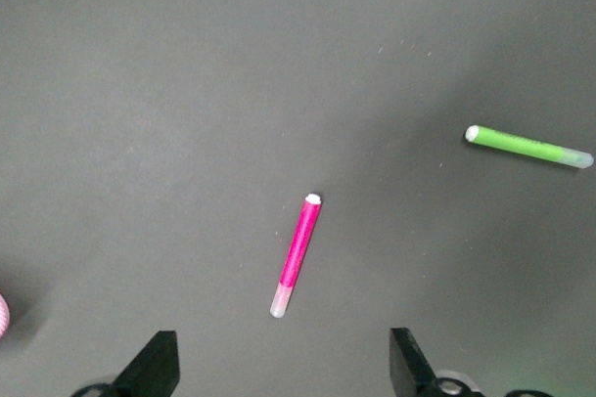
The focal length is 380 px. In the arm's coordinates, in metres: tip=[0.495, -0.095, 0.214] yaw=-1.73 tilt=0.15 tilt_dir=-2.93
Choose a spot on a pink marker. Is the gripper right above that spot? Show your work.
Pink marker: pixel (311, 205)
Spot straight below the gripper: (286, 226)
Offset right in the image: about 0.024 m
Offset up in the image: about 0.023 m
Image right, in the arm's axes = (cos(yaw), sin(yaw)) = (cos(-1.73), sin(-1.73)) = (-0.159, -0.987)
Image up, in the arm's axes = (-sin(yaw), cos(yaw)) = (0.987, -0.159)
Move = offset right * image right + offset up * image up = 0.024 * (-0.159, -0.987) + 0.023 * (0.987, -0.159) = (0.019, -0.027) m
Goal = tip + move = (0.495, -0.095) + (0.019, -0.027) = (0.514, -0.122) m
Length of the move = sqrt(0.019^2 + (-0.027)^2) = 0.033 m
Lined up (within 0.02 m)? 0.033 >= 0.02, so no
